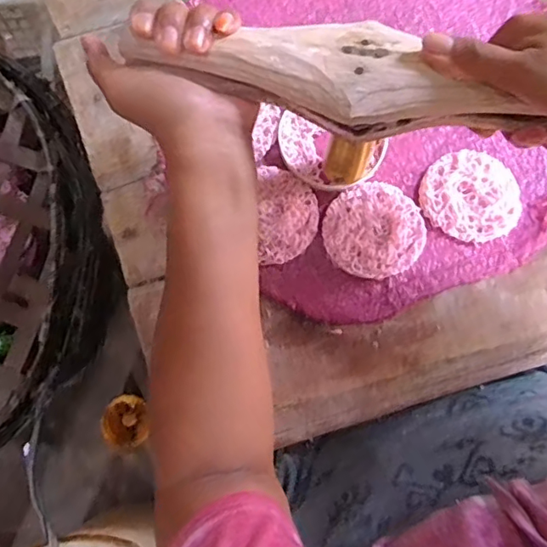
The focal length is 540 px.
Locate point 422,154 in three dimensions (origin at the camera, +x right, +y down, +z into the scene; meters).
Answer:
(0.125, -0.100, 0.452)

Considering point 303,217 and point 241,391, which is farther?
point 303,217

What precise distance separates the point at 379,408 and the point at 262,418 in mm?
113

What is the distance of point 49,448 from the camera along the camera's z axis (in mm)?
699

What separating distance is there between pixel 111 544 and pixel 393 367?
0.285m

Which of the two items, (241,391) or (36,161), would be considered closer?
(241,391)

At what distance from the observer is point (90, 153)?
1.452ft

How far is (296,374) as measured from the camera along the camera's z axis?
415mm

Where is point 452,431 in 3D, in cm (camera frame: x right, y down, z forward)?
(13.6, 12.0, 40.8)

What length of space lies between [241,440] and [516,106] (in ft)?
0.848

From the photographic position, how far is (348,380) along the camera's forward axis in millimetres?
413

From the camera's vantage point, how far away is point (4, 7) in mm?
650

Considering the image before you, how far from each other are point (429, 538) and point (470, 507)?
0.112ft

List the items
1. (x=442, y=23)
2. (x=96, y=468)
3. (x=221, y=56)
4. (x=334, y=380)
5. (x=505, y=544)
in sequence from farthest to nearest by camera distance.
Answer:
(x=96, y=468) > (x=442, y=23) > (x=334, y=380) > (x=221, y=56) > (x=505, y=544)

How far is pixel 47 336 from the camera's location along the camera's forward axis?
45.3 centimetres

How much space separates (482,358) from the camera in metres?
0.424

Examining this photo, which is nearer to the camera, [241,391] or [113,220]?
[241,391]

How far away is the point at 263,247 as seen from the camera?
42.4cm

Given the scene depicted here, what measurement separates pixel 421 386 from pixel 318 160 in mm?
198

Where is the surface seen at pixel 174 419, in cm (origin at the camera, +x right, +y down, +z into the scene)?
(-6.0, 8.9, 32.8)

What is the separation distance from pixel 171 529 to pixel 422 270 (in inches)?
10.28

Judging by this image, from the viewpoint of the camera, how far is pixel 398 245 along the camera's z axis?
42.5 centimetres

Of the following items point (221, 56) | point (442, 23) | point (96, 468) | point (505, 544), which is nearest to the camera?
point (505, 544)
